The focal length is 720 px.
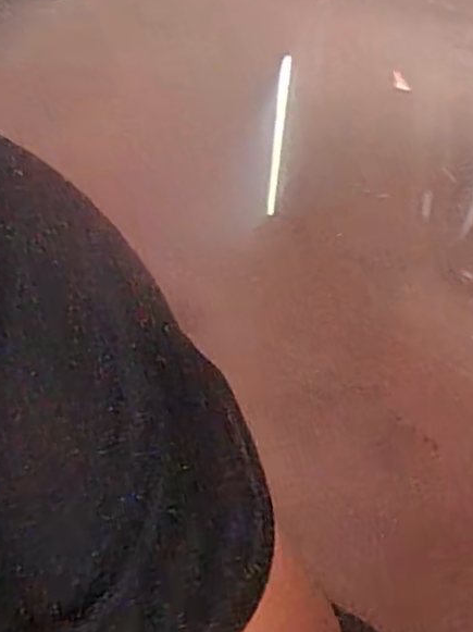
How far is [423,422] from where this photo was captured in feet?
3.263

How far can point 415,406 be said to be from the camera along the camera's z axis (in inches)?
39.55

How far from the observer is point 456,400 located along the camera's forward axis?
100.1cm

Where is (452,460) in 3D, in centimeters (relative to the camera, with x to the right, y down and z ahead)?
(29.4, 19.5, 97.0)

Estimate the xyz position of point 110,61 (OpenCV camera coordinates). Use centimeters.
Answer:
(-25.6, -52.0, 146.1)

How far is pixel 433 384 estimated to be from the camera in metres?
1.015

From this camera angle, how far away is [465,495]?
95.0cm

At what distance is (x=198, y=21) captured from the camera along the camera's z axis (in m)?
1.520

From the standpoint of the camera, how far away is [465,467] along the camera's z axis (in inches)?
38.01

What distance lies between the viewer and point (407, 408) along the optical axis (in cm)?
100.4

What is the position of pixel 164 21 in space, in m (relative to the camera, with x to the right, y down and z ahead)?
(-0.147, -0.606, 1.455)

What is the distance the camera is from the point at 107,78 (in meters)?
1.491
